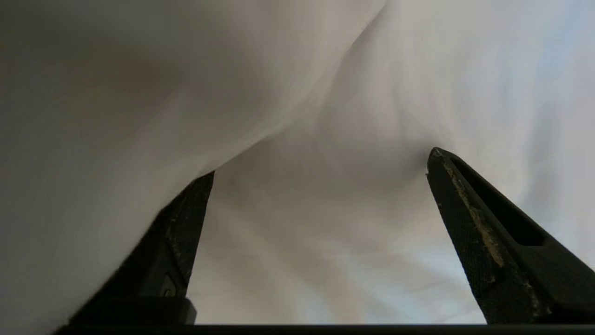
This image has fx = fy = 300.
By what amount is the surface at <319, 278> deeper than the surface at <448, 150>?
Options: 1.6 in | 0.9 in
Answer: 0.9 in
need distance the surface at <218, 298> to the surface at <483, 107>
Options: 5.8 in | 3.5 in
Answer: 5.8 in
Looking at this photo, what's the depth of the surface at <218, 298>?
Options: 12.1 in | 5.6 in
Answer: 5.6 in
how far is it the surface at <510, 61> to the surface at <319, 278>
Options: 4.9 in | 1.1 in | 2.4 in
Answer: 4.9 in
